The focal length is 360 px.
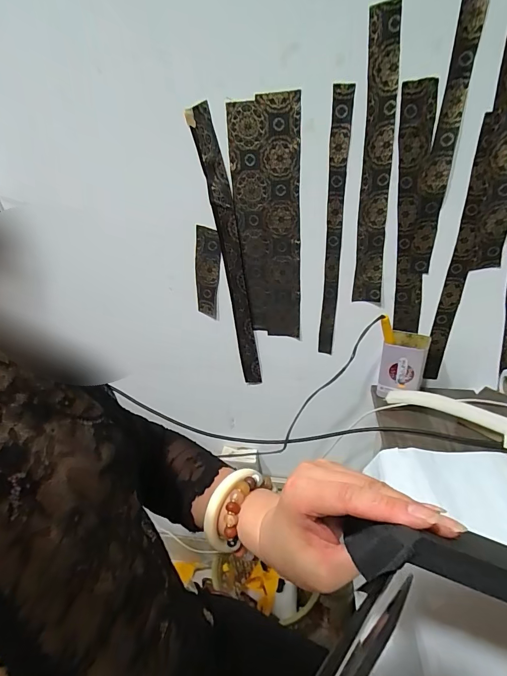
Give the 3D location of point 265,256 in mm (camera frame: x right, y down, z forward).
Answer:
(22, -149, 657)

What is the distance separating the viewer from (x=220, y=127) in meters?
0.59

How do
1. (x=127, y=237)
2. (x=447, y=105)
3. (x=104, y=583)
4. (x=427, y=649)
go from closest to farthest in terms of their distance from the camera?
(x=104, y=583)
(x=427, y=649)
(x=447, y=105)
(x=127, y=237)

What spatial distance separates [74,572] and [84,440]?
7.7 centimetres

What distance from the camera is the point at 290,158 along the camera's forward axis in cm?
57.5

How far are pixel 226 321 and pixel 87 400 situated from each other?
0.49 metres

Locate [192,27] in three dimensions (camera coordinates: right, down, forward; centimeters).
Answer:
(-10.4, -53.2, 61.7)

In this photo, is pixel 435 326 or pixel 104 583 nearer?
pixel 104 583

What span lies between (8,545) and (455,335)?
69.5 centimetres

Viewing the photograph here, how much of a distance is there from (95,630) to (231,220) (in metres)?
0.57

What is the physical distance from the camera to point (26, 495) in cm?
20.6

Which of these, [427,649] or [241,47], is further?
[241,47]

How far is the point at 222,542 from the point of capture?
1.096 feet

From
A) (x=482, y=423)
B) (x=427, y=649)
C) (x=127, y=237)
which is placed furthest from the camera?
(x=127, y=237)

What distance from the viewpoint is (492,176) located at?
53.4cm

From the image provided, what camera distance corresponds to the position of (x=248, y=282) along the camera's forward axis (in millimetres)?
684

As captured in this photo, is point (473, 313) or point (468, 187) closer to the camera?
point (468, 187)

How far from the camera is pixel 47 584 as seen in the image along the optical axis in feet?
0.64

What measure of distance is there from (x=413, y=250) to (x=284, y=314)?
0.25 metres

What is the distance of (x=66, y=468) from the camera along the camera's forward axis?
0.22 meters

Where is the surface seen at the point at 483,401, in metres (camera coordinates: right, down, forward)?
(0.385, 0.106, 0.603)

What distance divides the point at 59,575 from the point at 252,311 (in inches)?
21.61

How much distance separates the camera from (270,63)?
628mm
